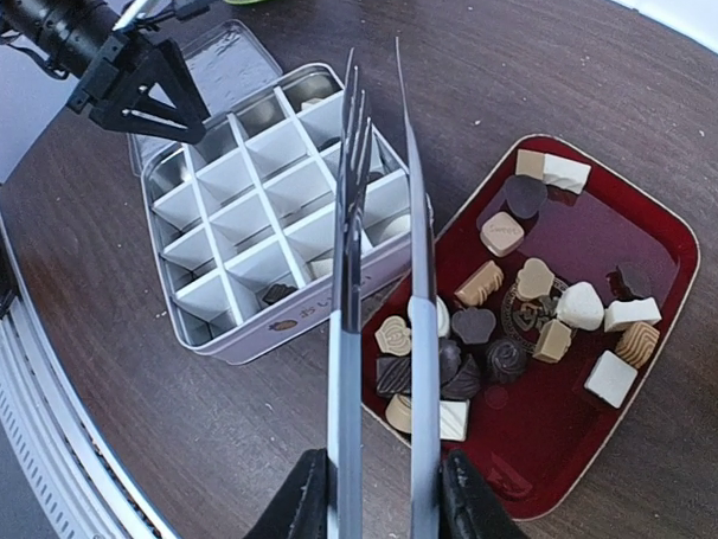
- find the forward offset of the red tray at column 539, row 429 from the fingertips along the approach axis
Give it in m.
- Approx. 0.097 meters
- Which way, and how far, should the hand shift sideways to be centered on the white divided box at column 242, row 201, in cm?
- 9.6 centimeters to the left
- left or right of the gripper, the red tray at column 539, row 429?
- Right
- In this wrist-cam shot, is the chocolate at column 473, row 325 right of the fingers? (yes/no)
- Yes
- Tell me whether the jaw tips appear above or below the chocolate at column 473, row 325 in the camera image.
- Below
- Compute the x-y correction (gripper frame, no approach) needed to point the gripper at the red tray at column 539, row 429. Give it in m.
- 0.100 meters to the right / 0.105 meters down
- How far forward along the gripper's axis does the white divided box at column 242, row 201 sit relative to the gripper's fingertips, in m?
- Approx. 0.196 meters
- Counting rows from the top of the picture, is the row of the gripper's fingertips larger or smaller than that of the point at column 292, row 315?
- Larger
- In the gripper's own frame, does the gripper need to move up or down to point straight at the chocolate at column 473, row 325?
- Down
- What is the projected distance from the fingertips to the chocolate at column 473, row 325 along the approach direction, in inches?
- Approx. 5.5 inches
